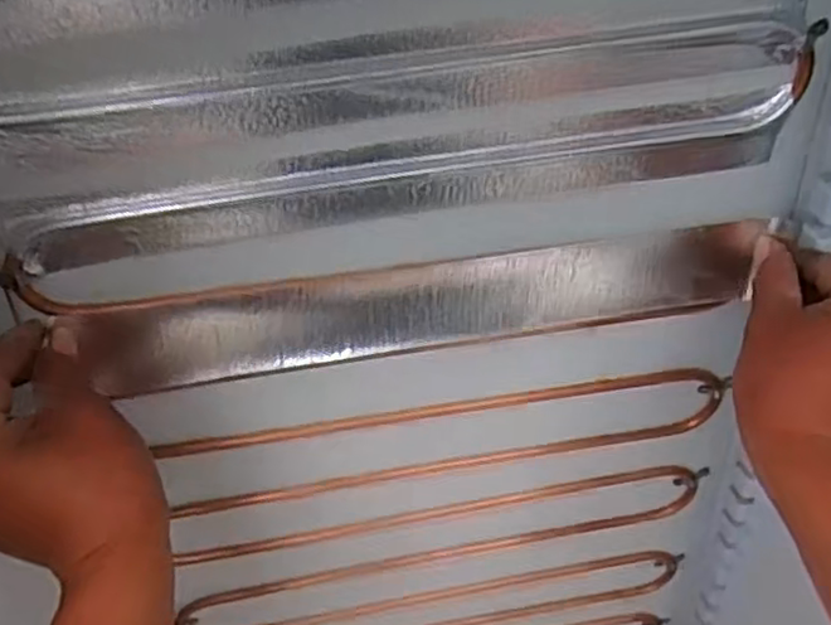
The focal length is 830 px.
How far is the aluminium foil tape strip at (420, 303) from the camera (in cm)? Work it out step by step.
Endpoints: (95, 356), (744, 260)
Actual size: about 38.7 cm
Size in the image = sqrt((744 - 95)^2 + (356 - 260)^2) = 656 px
Depth = focal length * actual size / size in the image = 830 * 38.7 / 656 = 49.0 cm
